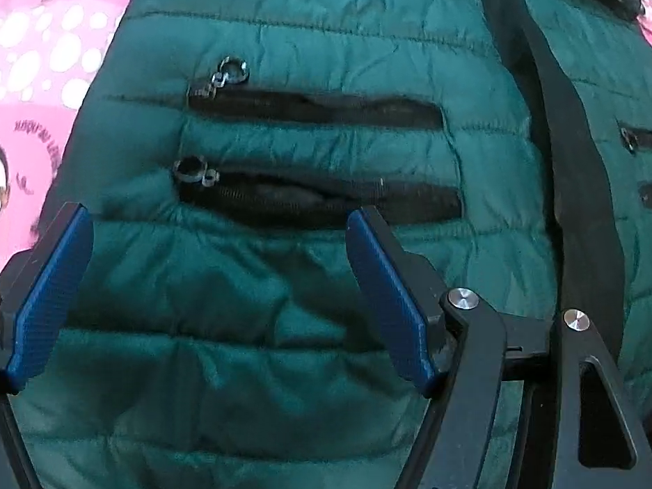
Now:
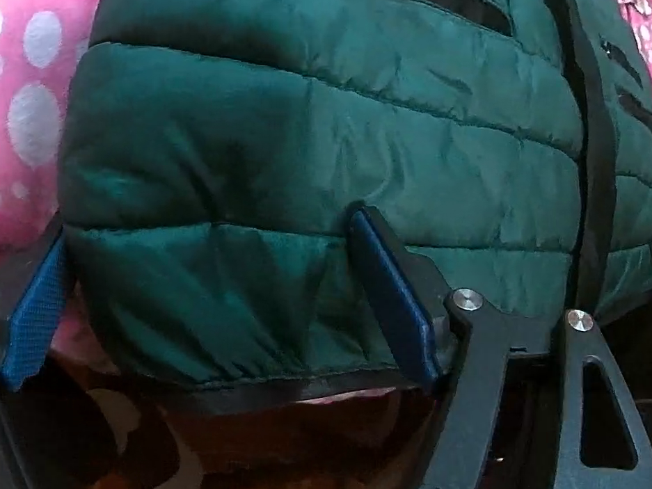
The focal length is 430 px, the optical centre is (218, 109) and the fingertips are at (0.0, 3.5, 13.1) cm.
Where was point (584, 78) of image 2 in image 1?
[561, 228]
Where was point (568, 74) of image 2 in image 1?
[549, 227]
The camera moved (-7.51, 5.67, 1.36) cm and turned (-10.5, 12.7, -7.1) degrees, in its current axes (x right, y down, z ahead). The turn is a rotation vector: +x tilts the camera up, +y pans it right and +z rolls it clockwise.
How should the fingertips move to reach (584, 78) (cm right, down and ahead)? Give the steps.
Match in image 1: (561, 228)
Lens distortion: too large to triangulate
Depth by eye: about 15.4 cm
Right of the camera: about 18.0 cm
Down from the camera: about -1.5 cm
From the fingertips = (right, down, depth) - fingertips = (18.0, -1.5, 15.4) - (0.0, 3.5, 13.1) = (18.0, -5.0, 2.3) cm
If I closed now, would that point be between the fingertips? no
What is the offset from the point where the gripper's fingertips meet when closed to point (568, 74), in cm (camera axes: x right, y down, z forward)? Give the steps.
Match in image 1: (549, 227)
Lens distortion: too large to triangulate
Depth by eye: about 16.3 cm
Right of the camera: about 17.7 cm
Down from the camera: about -1.8 cm
From the fingertips = (right, down, depth) - fingertips = (17.7, -1.8, 16.3) - (0.0, 3.5, 13.1) = (17.7, -5.3, 3.2) cm
If I closed now, would that point be between the fingertips? no
